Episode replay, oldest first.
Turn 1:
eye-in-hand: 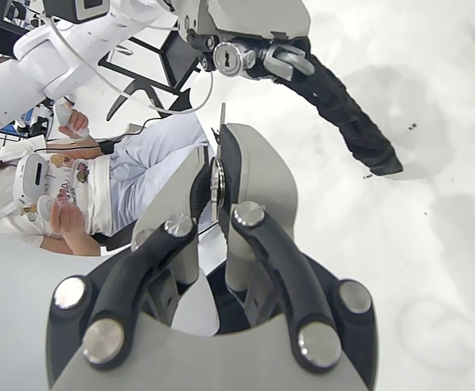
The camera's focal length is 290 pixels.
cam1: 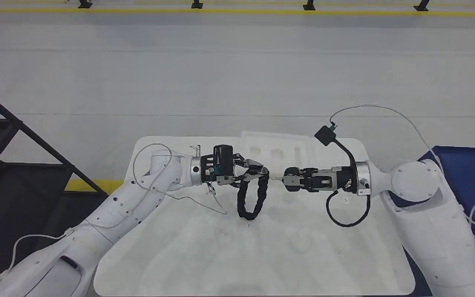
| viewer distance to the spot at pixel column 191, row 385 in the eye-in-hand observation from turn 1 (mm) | 59 |
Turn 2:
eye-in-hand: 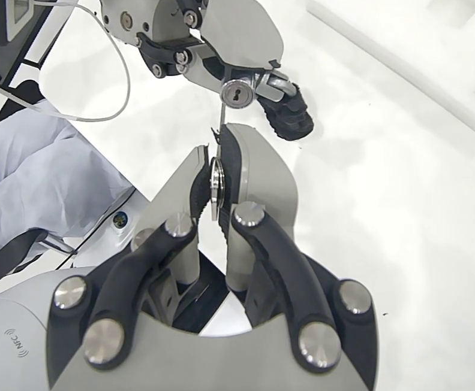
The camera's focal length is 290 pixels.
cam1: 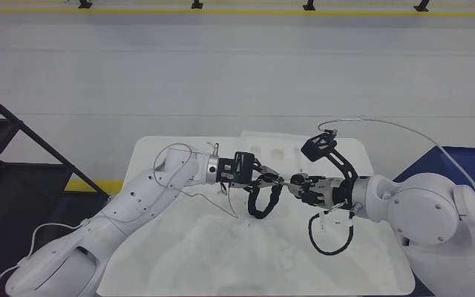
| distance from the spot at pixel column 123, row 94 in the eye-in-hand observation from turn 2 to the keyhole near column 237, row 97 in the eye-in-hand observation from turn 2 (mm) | 437 |
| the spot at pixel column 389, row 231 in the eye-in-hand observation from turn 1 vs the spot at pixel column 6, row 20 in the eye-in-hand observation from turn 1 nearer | spot at pixel column 389, row 231 in the eye-in-hand observation from turn 1 |
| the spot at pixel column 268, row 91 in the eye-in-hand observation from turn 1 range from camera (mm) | 527 |
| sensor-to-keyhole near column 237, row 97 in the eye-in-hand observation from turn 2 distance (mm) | 156 |
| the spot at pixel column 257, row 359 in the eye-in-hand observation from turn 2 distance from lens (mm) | 63 |
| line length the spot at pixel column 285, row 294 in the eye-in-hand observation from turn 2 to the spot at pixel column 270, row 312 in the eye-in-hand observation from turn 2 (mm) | 12 |
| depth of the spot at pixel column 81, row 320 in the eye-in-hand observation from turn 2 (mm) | 70 |
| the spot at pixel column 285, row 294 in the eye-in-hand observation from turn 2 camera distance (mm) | 73 |
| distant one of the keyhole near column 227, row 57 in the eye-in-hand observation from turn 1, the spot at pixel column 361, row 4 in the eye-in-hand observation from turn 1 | spot at pixel column 361, row 4 in the eye-in-hand observation from turn 1 |
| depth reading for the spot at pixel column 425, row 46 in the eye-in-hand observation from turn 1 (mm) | 346 |
